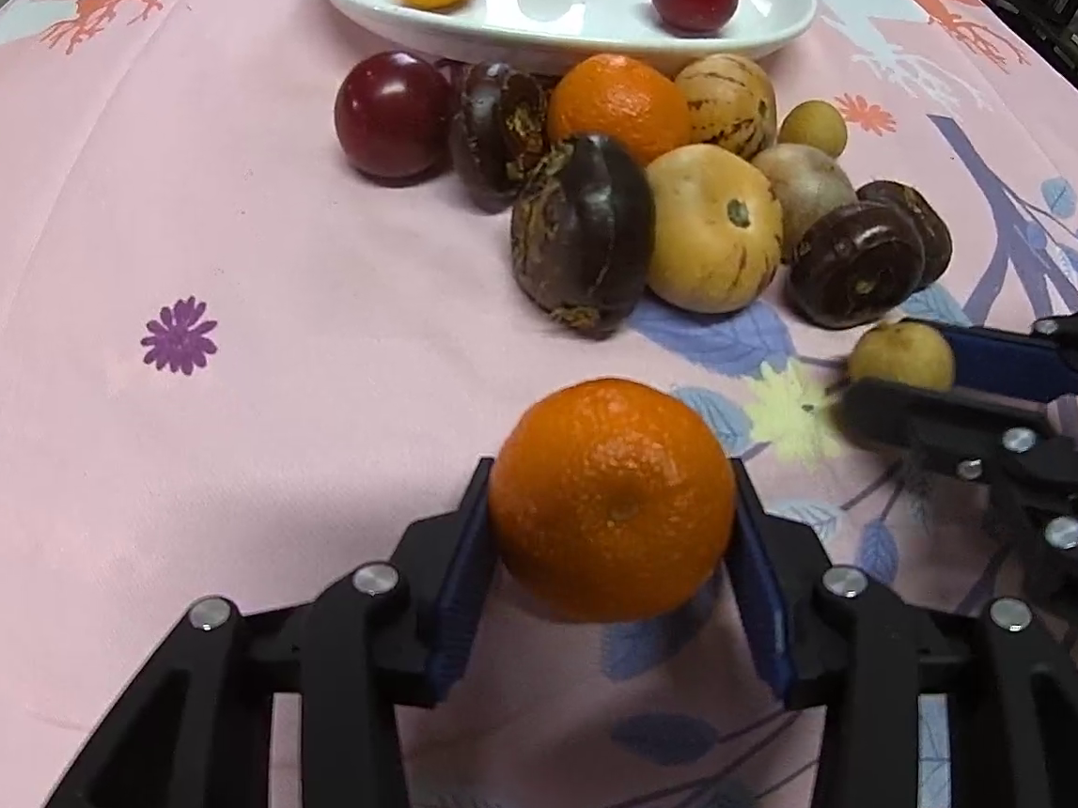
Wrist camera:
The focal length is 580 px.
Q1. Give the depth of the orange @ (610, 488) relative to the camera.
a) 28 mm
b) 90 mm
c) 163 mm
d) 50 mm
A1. b

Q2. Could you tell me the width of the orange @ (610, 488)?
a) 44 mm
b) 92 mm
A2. a

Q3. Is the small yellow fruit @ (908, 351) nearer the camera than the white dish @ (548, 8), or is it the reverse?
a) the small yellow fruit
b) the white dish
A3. a

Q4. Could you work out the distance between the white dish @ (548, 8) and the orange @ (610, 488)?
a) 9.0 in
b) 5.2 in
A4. a

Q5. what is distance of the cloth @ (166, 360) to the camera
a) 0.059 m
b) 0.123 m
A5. b

